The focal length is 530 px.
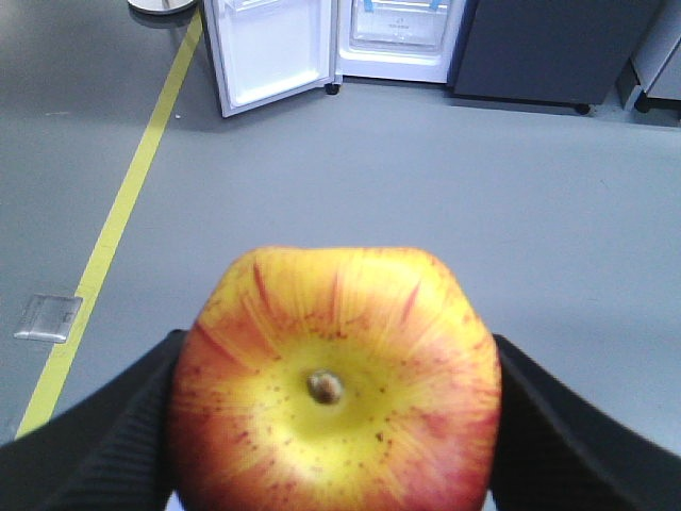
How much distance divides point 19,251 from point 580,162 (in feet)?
5.089

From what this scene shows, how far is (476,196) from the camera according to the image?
147.5 centimetres

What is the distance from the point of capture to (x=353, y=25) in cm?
163.6

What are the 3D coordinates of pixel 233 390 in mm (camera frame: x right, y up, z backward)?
(-19, -27, -96)

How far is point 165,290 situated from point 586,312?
3.323ft

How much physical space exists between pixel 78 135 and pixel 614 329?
1.539 metres

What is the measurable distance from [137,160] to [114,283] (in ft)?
1.348

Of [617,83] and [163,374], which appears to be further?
[617,83]

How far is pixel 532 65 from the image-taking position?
1.570 meters

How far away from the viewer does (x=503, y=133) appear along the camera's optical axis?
1.630 metres

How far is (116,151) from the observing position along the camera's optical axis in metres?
1.523

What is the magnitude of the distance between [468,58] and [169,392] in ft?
5.351

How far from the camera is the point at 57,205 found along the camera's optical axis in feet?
4.591

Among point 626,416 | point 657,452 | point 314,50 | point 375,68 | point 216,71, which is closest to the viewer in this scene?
point 657,452

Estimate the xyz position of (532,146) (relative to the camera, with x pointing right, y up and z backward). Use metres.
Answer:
(0.587, 0.284, -1.604)

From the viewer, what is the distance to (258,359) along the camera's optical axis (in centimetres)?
9.8

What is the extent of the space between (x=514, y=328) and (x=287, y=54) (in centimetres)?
96.5

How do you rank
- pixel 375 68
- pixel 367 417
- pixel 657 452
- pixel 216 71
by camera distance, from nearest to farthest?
pixel 657 452 < pixel 367 417 < pixel 216 71 < pixel 375 68

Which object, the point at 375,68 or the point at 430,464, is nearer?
the point at 430,464

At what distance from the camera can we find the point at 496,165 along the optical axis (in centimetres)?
155.0

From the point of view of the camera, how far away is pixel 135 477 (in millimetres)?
85

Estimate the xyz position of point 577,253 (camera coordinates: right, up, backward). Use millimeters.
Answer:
(618, -37, -1374)

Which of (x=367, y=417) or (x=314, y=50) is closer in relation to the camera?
(x=367, y=417)
